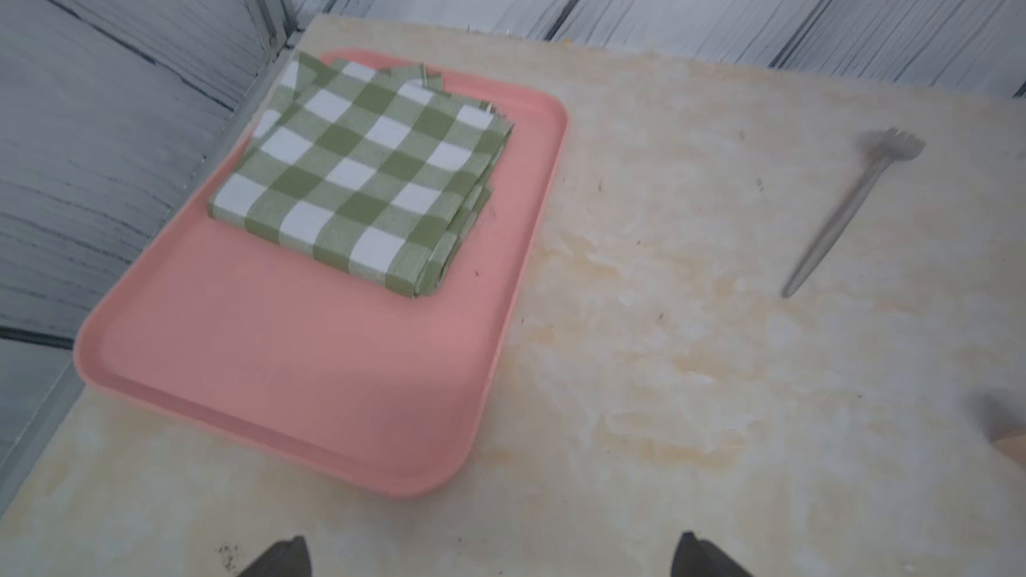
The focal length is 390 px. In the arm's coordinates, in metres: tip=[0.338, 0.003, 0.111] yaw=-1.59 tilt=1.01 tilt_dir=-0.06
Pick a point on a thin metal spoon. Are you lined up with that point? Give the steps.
Thin metal spoon: at (824, 244)
Going straight down, the gripper lands at: (461, 555)
Error right in the image ~ 0.245 m
Error up in the image ~ 0.172 m
Image right, in the arm's axes = (cos(yaw), sin(yaw)) = (cos(-1.59), sin(-1.59)) = (-0.019, -1.000)
Image up, in the arm's axes = (-sin(yaw), cos(yaw)) = (1.000, -0.019)
Move = error right * image right + error up * image up = 0.245 * (-0.019, -1.000) + 0.172 * (1.000, -0.019) = (0.167, -0.248) m
Target = tip + move = (0.338, 0.003) + (0.167, -0.248) = (0.505, -0.245) m
Length of the move = sqrt(0.167**2 + (-0.248)**2) = 0.299 m
Lined up (within 0.02 m)? 0.299 >= 0.02, so no
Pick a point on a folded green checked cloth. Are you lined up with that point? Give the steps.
Folded green checked cloth: at (368, 172)
Going straight down, the gripper lands at: (461, 555)
Error right in the image ~ -0.064 m
Error up in the image ~ 0.203 m
Image right, in the arm's axes = (cos(yaw), sin(yaw)) = (cos(-1.59), sin(-1.59)) = (-0.019, -1.000)
Image up, in the arm's axes = (-sin(yaw), cos(yaw)) = (1.000, -0.019)
Move = error right * image right + error up * image up = -0.064 * (-0.019, -1.000) + 0.203 * (1.000, -0.019) = (0.204, 0.060) m
Target = tip + move = (0.338, 0.003) + (0.204, 0.060) = (0.542, 0.063) m
Length of the move = sqrt(0.204**2 + 0.060**2) = 0.213 m
Lined up (within 0.02 m)? 0.213 >= 0.02, so no
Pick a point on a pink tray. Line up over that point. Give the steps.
Pink tray: at (270, 354)
Going straight down, the gripper lands at: (461, 555)
Error right in the image ~ -0.105 m
Error up in the image ~ 0.088 m
Image right, in the arm's axes = (cos(yaw), sin(yaw)) = (cos(-1.59), sin(-1.59)) = (-0.019, -1.000)
Image up, in the arm's axes = (-sin(yaw), cos(yaw)) = (1.000, -0.019)
Move = error right * image right + error up * image up = -0.105 * (-0.019, -1.000) + 0.088 * (1.000, -0.019) = (0.090, 0.103) m
Target = tip + move = (0.338, 0.003) + (0.090, 0.103) = (0.428, 0.106) m
Length of the move = sqrt(0.090**2 + 0.103**2) = 0.137 m
Lined up before the move (within 0.02 m)? 0.137 >= 0.02, so no
